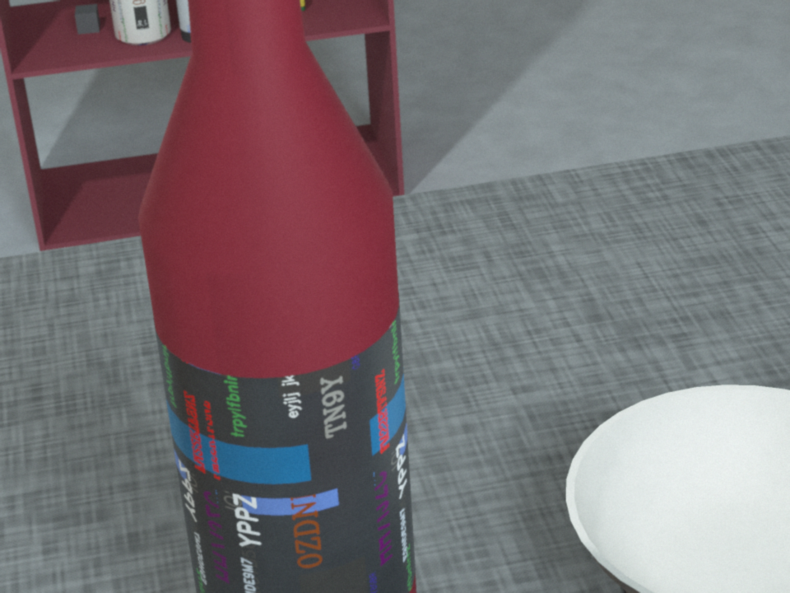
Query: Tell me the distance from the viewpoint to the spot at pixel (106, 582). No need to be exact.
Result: 25 inches
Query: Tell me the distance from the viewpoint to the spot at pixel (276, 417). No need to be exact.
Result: 20 inches
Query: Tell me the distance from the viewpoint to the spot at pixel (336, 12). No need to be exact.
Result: 89 inches
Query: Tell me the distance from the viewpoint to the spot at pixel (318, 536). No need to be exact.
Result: 21 inches
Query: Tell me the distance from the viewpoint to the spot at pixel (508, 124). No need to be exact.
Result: 100 inches
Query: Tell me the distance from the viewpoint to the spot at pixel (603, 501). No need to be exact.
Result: 25 inches
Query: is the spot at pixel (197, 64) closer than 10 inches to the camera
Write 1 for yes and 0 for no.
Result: 0
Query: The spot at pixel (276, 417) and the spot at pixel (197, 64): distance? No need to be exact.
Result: 4 inches
